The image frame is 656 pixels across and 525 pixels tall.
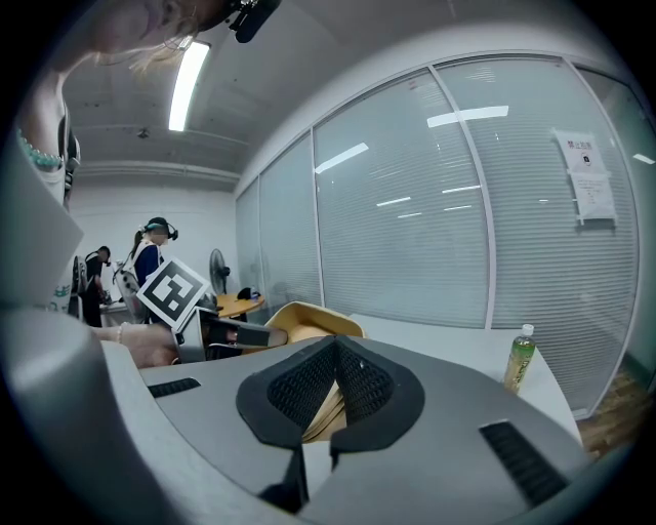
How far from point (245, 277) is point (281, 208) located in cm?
145.2

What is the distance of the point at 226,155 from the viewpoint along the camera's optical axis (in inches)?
87.89

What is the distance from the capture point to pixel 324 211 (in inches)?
45.37

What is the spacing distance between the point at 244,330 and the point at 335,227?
3.235 ft

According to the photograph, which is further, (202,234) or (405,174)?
(202,234)

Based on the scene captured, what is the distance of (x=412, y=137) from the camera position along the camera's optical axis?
69.4cm

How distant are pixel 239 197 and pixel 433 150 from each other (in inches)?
112.40

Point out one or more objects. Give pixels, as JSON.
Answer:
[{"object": "bottle", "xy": [520, 359]}, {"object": "tray", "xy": [309, 321]}]

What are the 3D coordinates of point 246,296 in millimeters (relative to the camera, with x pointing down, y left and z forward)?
(404, 988, 1609)

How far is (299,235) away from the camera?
52.90 inches

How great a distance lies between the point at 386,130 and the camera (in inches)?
30.68

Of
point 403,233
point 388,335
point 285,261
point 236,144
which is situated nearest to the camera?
point 388,335

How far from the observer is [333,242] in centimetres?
111.4

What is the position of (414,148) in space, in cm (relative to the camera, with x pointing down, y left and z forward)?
(-63.6, -45.5, 70.0)

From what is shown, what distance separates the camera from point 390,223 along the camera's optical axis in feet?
2.77

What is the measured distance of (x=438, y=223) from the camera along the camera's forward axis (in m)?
0.68

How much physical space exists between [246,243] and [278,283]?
104.6 centimetres

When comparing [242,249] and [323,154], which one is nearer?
[323,154]
